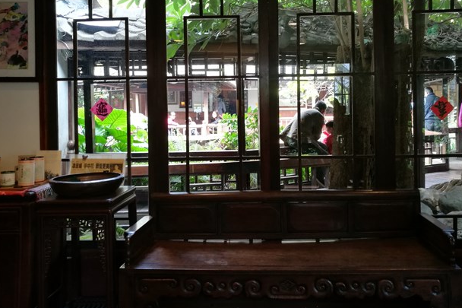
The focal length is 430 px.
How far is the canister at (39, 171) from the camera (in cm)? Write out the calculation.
Edges: (39, 155), (40, 182)
Real size ≈ 16.6 cm
Apparent size = √((40 − 39)² + (182 − 155)²) = 27 px
Depth = focal length × real size ÷ apparent size = 430 × 16.6 ÷ 27 = 264.4 cm
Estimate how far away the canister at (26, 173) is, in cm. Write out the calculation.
Edges: (25, 159), (25, 186)
Real size ≈ 16.1 cm
Apparent size = 186 − 159 = 27 px
Depth = focal length × real size ÷ apparent size = 430 × 16.1 ÷ 27 = 256.4 cm
